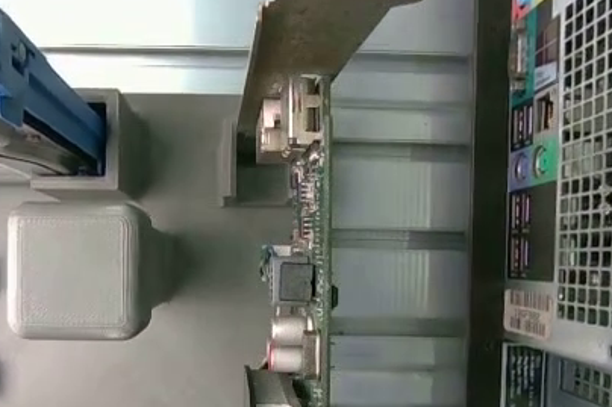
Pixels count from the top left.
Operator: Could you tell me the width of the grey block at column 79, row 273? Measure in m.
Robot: Just about 0.028 meters.
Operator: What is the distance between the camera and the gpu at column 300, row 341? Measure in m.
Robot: Close to 0.145 meters.
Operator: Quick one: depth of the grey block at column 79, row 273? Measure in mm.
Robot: Estimated at 122 millimeters.
